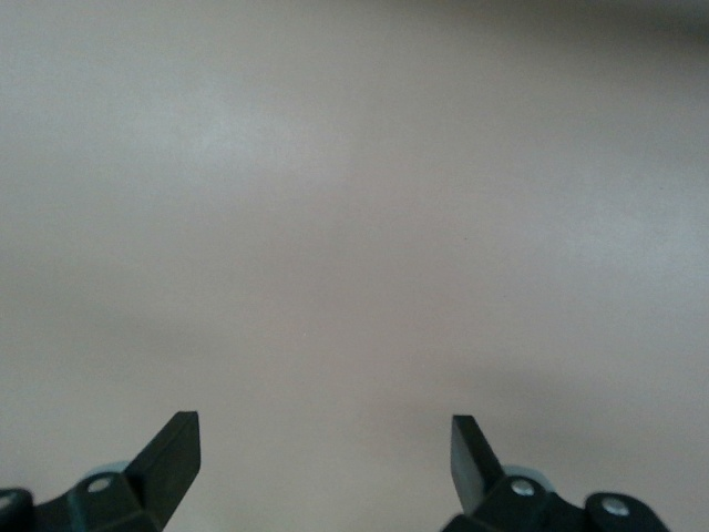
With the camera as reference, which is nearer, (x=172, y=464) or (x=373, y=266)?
(x=172, y=464)

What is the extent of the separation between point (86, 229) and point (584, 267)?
25.43 inches

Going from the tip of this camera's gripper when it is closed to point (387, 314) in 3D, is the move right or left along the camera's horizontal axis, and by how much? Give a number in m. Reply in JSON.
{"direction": "right", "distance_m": 0.049}

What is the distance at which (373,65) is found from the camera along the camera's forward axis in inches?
20.77

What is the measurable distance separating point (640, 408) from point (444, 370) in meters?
0.25

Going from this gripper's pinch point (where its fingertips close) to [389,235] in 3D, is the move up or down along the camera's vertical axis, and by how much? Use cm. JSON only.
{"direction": "up", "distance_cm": 10.0}

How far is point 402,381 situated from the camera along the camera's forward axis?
1.830 ft

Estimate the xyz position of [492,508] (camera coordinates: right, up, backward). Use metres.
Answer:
(0.031, -0.056, -0.099)

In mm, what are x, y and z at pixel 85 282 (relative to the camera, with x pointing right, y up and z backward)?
(-364, -19, -571)

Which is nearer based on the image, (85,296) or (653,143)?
(653,143)

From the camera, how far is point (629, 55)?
1.673 feet

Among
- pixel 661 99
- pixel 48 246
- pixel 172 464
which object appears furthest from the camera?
pixel 48 246

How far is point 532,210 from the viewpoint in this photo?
0.53 metres

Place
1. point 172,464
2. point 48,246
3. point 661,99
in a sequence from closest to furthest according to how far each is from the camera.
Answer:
point 172,464 < point 661,99 < point 48,246

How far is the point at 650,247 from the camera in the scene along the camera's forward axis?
1.728 feet

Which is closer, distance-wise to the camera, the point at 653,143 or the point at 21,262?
the point at 653,143

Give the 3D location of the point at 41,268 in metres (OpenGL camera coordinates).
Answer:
(-0.426, -0.001, -0.573)

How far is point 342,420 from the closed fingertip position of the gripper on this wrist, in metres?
0.43

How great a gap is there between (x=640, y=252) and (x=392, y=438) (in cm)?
39.3

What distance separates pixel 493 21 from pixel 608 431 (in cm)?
53.5

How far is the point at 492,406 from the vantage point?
55.4 centimetres

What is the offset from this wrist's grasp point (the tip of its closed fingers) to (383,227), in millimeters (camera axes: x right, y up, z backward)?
(44, 110, -379)

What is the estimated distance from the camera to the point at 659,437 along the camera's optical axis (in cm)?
54.5

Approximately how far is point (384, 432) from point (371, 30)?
0.51 metres

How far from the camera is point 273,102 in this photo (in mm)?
538

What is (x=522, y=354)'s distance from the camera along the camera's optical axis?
0.55 meters

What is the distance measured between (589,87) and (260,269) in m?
0.47
